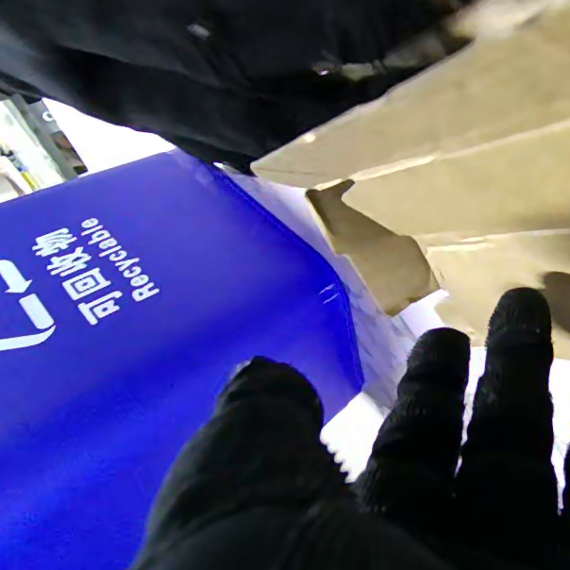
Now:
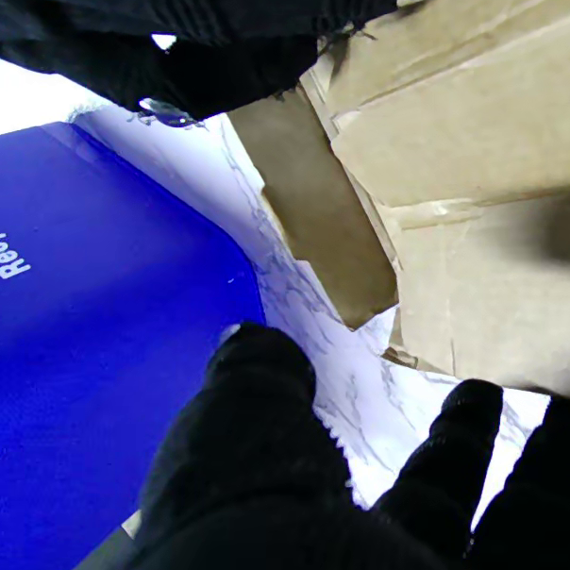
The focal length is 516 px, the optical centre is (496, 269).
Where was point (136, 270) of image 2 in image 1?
[244, 295]
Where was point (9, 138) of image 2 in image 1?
[142, 165]
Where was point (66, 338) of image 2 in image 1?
[186, 358]
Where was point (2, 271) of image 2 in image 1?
[136, 294]
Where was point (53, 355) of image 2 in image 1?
[175, 373]
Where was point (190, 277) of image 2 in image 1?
[289, 302]
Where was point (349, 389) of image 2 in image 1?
hidden
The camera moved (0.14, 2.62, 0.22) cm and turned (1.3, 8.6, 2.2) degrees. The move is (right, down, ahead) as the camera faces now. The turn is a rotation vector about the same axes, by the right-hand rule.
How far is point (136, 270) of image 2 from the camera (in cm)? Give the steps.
In image 1: (244, 295)
Lens distortion: small
With the camera's turn undone = (244, 295) rotated by (-1.3, -8.6, -2.2) degrees = (141, 322)
Shift in y = 322 - 270 = 52 px
Pixels from centre = 322 - 269 = 53 px
Depth = (focal length * move down - pixels from centre * move ahead) / shift = (516 * 2.62 - 53 * 0.22) / 52 = (1351.92 - 11.66) / 52 = 1340.26 / 52 = 25.8 cm
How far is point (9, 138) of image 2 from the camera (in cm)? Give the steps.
In image 1: (142, 165)
Lens distortion: too large to triangulate
Depth by eye ≈ 29.9 cm
